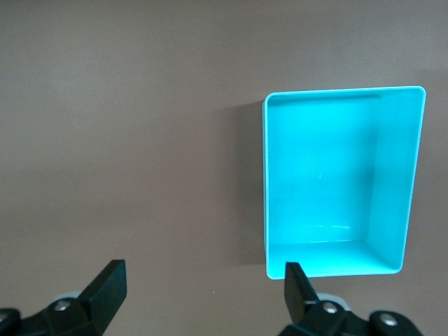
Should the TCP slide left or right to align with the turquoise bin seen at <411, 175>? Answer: Right.
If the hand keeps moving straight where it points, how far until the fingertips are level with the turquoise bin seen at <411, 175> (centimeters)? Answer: 26.9 centimeters.
